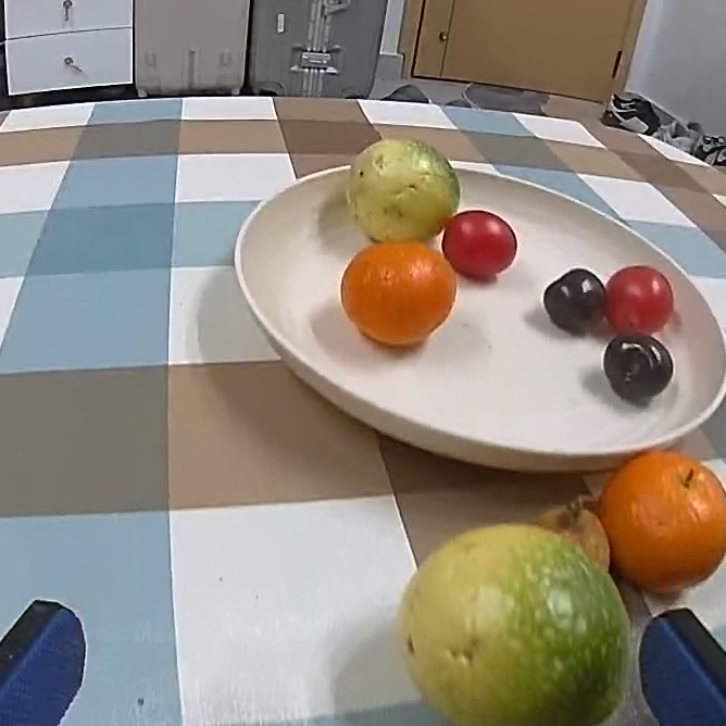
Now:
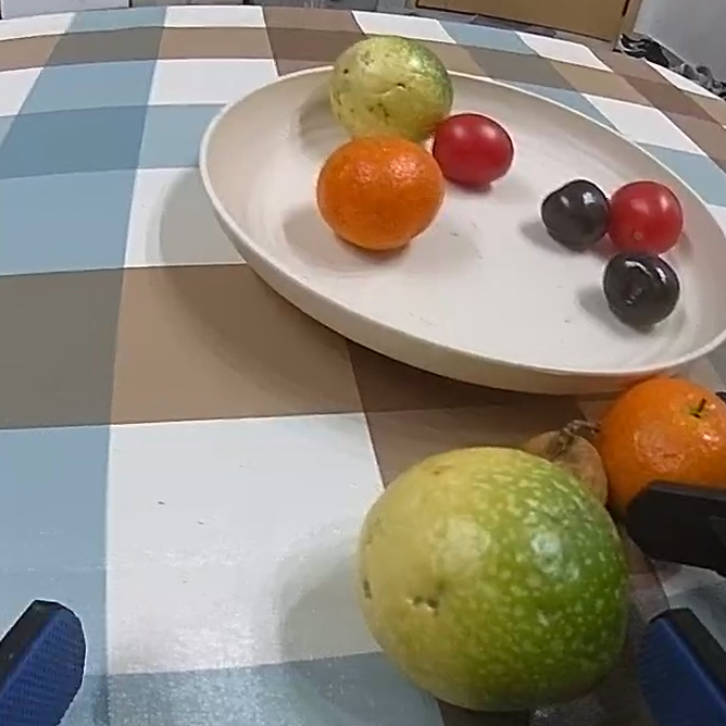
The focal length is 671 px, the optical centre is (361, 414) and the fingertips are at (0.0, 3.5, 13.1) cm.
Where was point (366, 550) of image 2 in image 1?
[408, 615]
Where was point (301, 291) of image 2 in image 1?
[333, 387]
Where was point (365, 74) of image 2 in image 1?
[380, 177]
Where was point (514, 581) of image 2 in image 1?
[534, 634]
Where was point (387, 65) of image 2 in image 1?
[399, 169]
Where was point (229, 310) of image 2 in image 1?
[268, 404]
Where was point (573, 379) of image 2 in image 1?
[578, 459]
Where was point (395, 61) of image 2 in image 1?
[406, 164]
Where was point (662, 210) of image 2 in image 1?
[653, 293]
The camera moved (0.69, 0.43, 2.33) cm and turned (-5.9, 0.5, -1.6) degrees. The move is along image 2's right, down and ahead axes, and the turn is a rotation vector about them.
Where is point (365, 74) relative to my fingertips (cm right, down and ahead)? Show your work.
Same point in image 1: (380, 177)
Lens distortion: too large to triangulate
Estimated depth ≈ 23.2 cm
Right of the camera ≈ 0.2 cm
Down from the camera ≈ -12.9 cm
Offset = (right, down, depth) - fingertips = (0.2, -12.9, 23.2) - (0.0, 3.5, 13.1) = (0.2, -16.4, 10.1) cm
Between the fingers? no
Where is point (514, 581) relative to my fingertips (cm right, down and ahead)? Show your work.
Same point in image 1: (534, 634)
Lens distortion: too large to triangulate
Estimated depth ≈ 9.8 cm
Right of the camera ≈ 2.3 cm
Down from the camera ≈ 2.6 cm
Offset = (right, down, depth) - fingertips = (2.3, 2.6, 9.8) - (0.0, 3.5, 13.1) = (2.3, -0.9, -3.3) cm
Between the fingers? maybe
